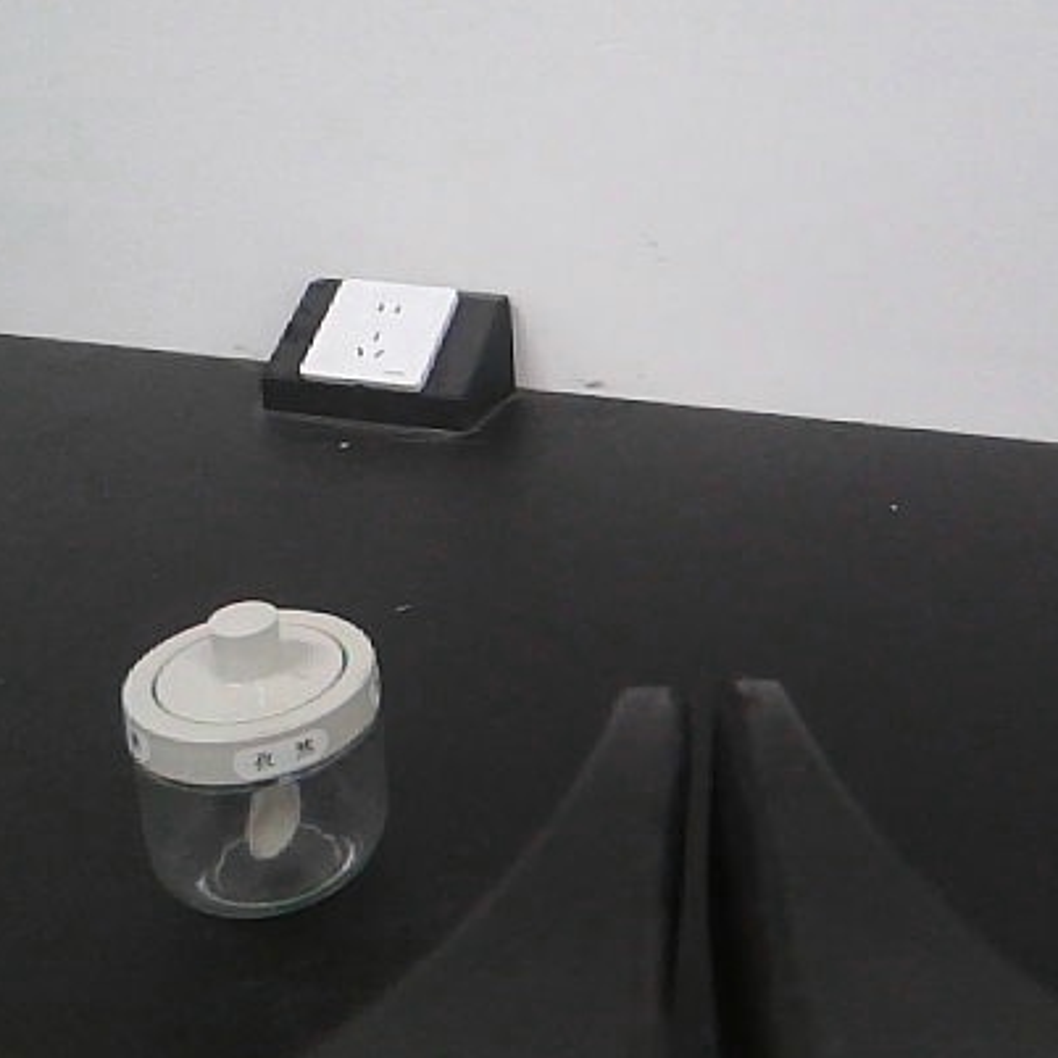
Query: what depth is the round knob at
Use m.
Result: 0.422 meters.
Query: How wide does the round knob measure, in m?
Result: 0.021 meters.
